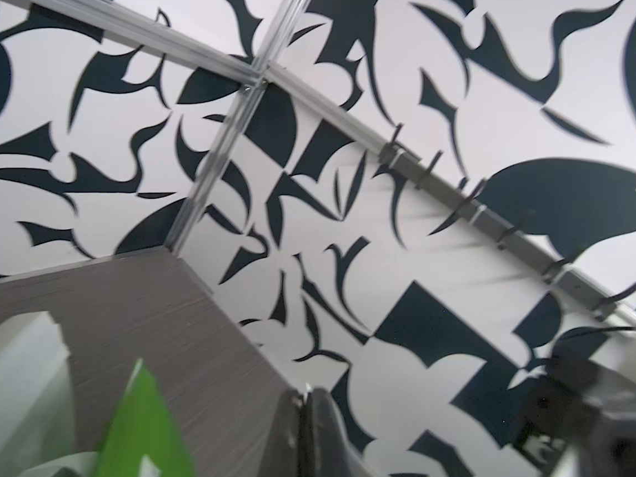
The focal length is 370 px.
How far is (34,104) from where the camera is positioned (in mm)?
462

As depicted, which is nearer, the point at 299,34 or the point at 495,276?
the point at 495,276

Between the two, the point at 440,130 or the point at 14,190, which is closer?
the point at 14,190

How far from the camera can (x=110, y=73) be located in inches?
20.39

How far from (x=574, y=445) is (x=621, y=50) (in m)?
0.59

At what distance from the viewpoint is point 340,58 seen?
2.306 feet

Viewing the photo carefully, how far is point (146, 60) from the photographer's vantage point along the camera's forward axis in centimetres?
55.0

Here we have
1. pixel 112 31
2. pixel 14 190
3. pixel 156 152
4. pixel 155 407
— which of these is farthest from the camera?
pixel 156 152

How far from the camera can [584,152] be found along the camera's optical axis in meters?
0.57

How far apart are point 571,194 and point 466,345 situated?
0.28 metres

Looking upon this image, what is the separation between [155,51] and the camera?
551mm

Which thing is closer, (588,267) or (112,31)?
(112,31)

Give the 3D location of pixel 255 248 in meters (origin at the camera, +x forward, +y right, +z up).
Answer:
(0.834, -0.141, -0.018)

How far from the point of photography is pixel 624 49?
535 mm

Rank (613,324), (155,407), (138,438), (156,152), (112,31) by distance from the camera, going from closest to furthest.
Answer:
(138,438) → (155,407) → (112,31) → (613,324) → (156,152)

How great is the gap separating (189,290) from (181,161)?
25.8 centimetres

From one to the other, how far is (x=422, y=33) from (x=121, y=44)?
49.4cm

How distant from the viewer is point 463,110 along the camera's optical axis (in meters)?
0.63

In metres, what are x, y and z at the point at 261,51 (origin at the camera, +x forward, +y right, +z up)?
(0.735, -0.117, 0.363)

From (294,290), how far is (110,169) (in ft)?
1.38

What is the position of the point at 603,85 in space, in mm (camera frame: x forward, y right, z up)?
(551, 416, 211)

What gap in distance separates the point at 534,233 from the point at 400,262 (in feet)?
0.71

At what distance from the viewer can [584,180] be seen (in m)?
0.58
